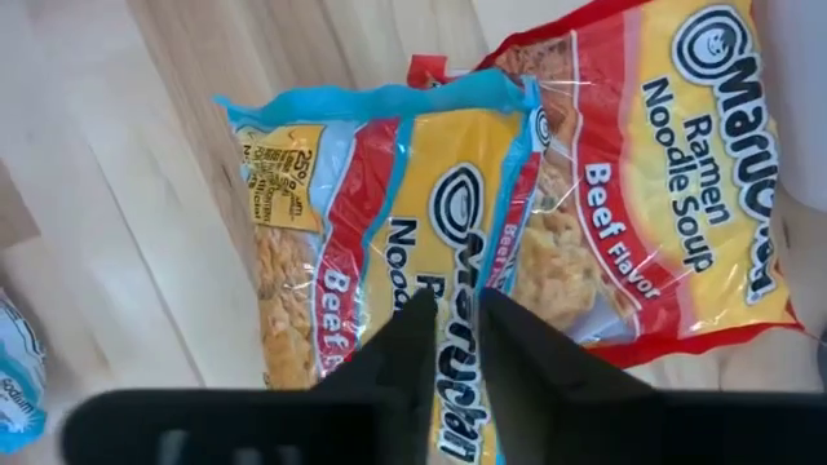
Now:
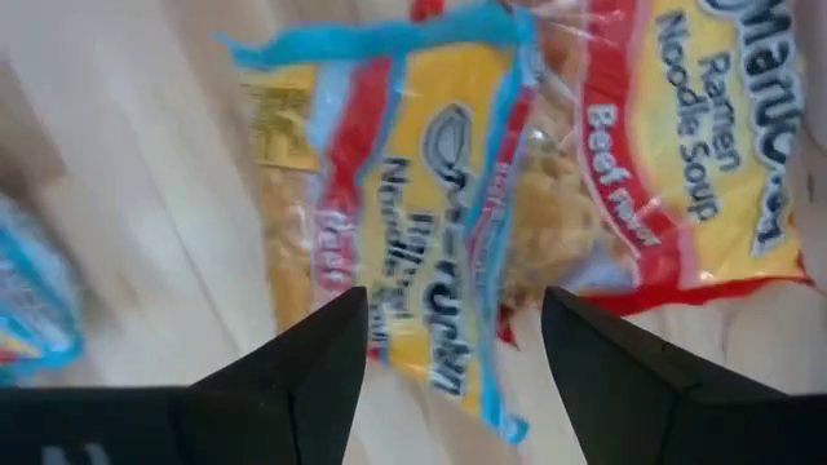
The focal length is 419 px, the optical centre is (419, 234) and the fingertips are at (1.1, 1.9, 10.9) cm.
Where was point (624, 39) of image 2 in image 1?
[615, 103]
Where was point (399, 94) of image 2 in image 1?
[407, 156]
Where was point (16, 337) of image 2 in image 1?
out of view
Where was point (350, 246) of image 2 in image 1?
[354, 308]
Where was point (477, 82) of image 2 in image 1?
[486, 146]
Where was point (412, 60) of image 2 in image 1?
[420, 123]
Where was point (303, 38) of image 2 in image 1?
[304, 100]
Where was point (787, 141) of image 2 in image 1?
[769, 195]
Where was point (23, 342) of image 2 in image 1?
out of view
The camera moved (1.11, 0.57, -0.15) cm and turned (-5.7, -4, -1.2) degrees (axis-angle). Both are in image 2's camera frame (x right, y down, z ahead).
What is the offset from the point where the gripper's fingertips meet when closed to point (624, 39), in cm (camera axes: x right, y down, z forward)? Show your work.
Same point in image 1: (615, 103)
Lens distortion: small
Corrected for the turn = (615, 103) rotated by (5.7, 4, 1.2) degrees = (664, 54)
Disparity in x = 664 - 624 = 40 px
Pixels from centre = 664 - 419 = 245 px
Depth = (focal length * move right - pixels from centre * move ahead) / disparity = (419 * 1.11 - 245 * (-0.15)) / 40 = (465.09 - (-36.75)) / 40 = 501.84 / 40 = 12.5 cm
Right of the camera ≈ 6.2 cm
Down from the camera ≈ -6.0 cm
From the fingertips = (right, down, depth) - fingertips = (6.2, -6.0, 12.5) - (1.1, 1.9, 10.9) = (5.1, -7.9, 1.6) cm
Is that point where the fingertips would close? no
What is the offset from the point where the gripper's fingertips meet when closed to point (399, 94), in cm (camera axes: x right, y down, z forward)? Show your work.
Same point in image 1: (407, 156)
Lens distortion: small
Corrected for the turn = (407, 156) rotated by (5.7, 4, 1.2) degrees = (438, 112)
Disparity in x = 438 - 399 = 39 px
Pixels from centre = 438 - 419 = 19 px
Depth = (focal length * move right - pixels from centre * move ahead) / disparity = (419 * 1.11 - 19 * (-0.15)) / 39 = (465.09 - (-2.85)) / 39 = 467.94 / 39 = 12.0 cm
Right of the camera = (x - centre x) * depth / focal length = (399 - 419) * 12.0 / 419 = -0.6 cm
Down from the camera = (y - centre y) * depth / focal length = (94 - 234) * 12.0 / 419 = -4.0 cm
From the fingertips = (right, down, depth) - fingertips = (-0.6, -4.0, 12.0) - (1.1, 1.9, 10.9) = (-1.7, -5.9, 1.1) cm
Is that point where the fingertips would close? no
